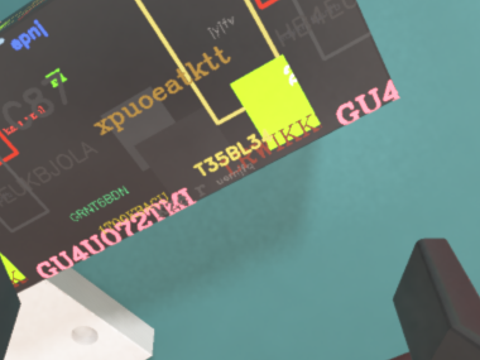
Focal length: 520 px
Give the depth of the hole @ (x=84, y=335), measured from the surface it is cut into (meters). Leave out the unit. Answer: 0.005
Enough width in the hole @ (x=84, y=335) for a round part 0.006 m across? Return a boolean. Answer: True
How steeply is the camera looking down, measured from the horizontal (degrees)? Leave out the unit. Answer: 58
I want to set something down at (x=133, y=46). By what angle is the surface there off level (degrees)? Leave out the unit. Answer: 0
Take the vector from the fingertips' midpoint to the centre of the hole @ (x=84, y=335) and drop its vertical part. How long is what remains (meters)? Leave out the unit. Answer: 0.148
